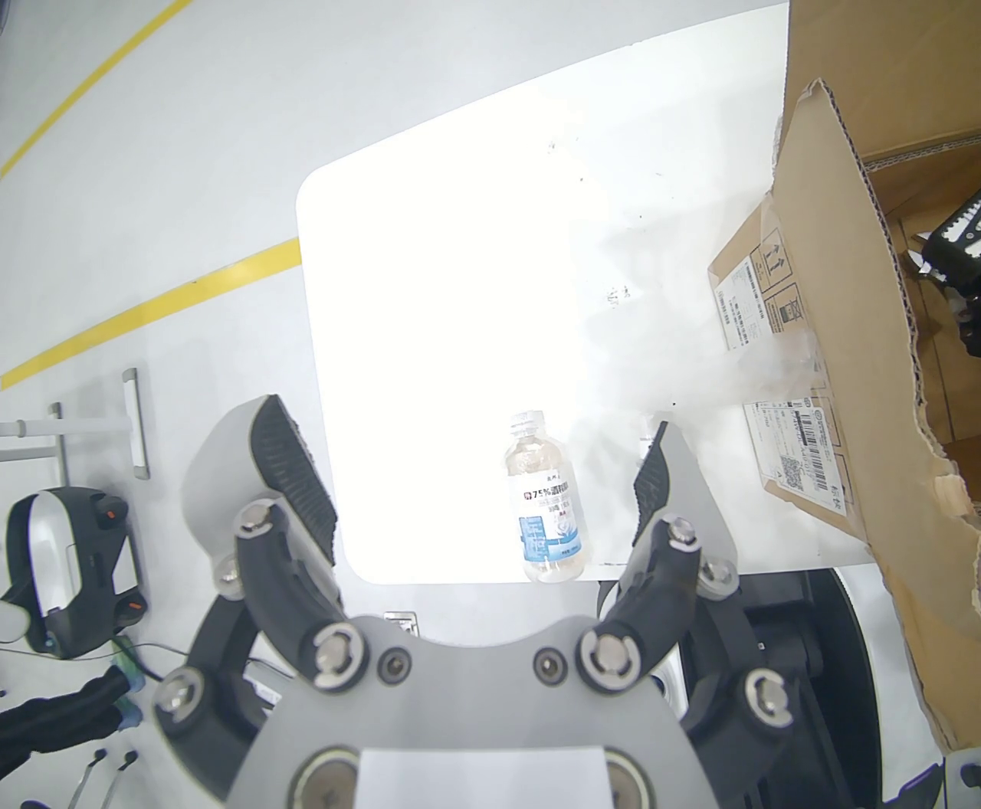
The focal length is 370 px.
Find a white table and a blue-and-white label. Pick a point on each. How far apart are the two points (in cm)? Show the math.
White table: pixel (460, 269), depth ~ 45.6 cm
Blue-and-white label: pixel (541, 507), depth ~ 36.9 cm
Gap across the image ~ 28.7 cm
Depth gap = 45.6 - 36.9 = 8.7 cm
Total distance = sqrt(gap across the image**2 + depth gap**2) = sqrt(28.7**2 + 8.7**2) = 30.0 cm
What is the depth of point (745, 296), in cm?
29.9
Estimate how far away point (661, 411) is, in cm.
39.2
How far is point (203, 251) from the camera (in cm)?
143.8
